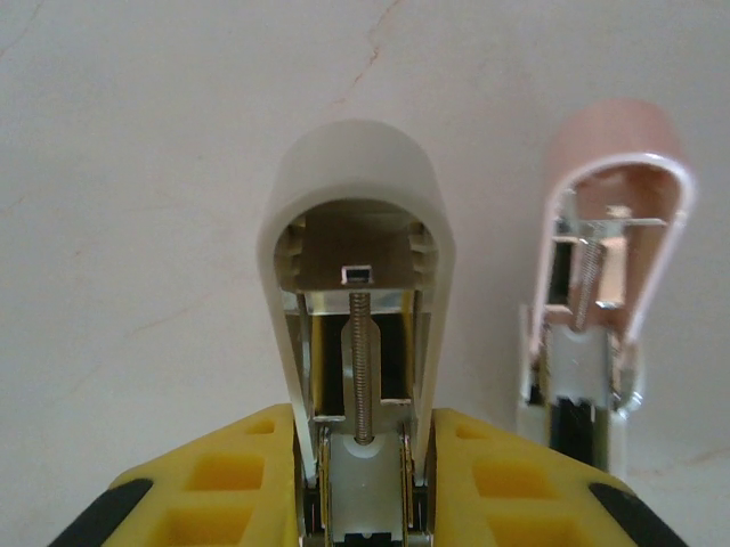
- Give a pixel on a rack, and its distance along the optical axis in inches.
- I can't find the rack in this picture.
- Point to a stapler, then give the depth in inches.
- <356, 188>, 2.1 in
- I'd like the distance from the camera to the surface at <633, 18>. Use inches.
- Around 5.1 in
- How far does the surface at <43, 262> lie from the point of view of this shot? Use inches.
- Around 7.5 in
